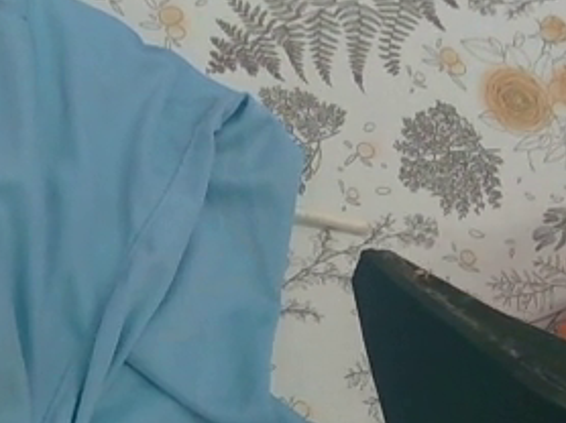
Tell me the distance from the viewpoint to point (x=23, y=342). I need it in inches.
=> approx. 12.3 in
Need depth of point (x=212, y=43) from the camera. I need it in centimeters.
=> approx. 41.2 cm
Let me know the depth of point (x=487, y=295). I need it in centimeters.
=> approx. 41.2 cm
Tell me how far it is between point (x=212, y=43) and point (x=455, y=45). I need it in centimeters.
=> approx. 13.8 cm
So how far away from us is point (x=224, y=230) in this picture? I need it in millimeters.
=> approx. 361 mm
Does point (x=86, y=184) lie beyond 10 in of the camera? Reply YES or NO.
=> YES
